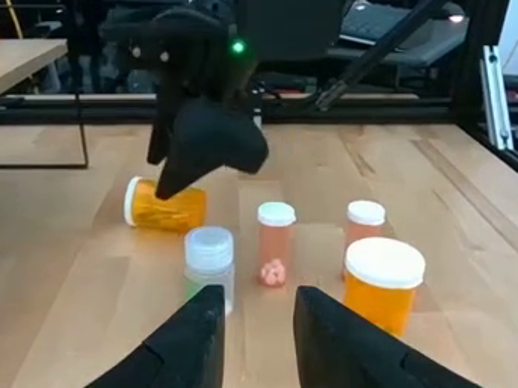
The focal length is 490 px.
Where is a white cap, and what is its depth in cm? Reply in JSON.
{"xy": [385, 263], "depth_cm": 28.1}
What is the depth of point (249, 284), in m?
0.371
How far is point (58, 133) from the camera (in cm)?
65.8
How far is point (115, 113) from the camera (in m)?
0.704
